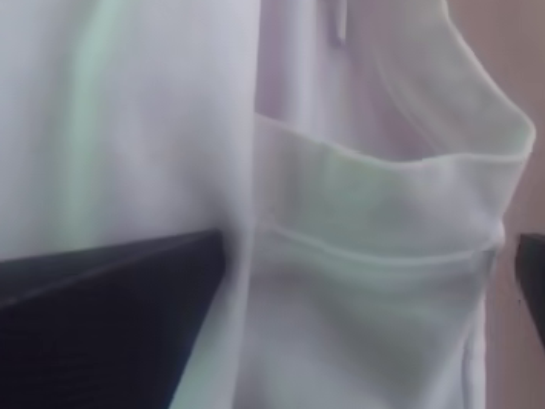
<question>Find the distance between point column 277, row 148 and the camera.</question>
<answer>10.9 cm</answer>
<question>Find the distance between point column 197, row 71 and the camera.</question>
<answer>10.4 cm</answer>
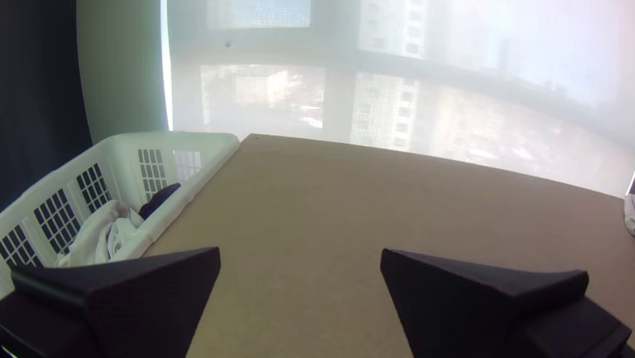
<question>Find the distance between point column 185, row 92 and the camera.</question>
<answer>80.6 cm</answer>
<question>Find the distance between point column 383, row 207 and the camera.</question>
<answer>38.0 cm</answer>
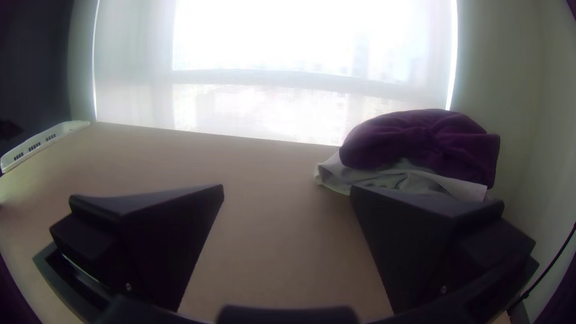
<question>Find the distance between point column 303, row 250 and the camera.</question>
<answer>22.6 cm</answer>
<question>Find the distance between point column 384, row 138 and the camera.</question>
<answer>24.6 cm</answer>
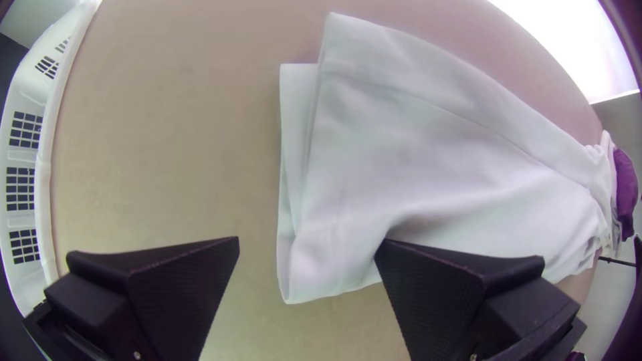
<question>Find the distance between point column 367, row 158 and the camera.</question>
<answer>11.8 cm</answer>
<question>Find the distance between point column 318, row 93 and the camera.</question>
<answer>11.7 cm</answer>
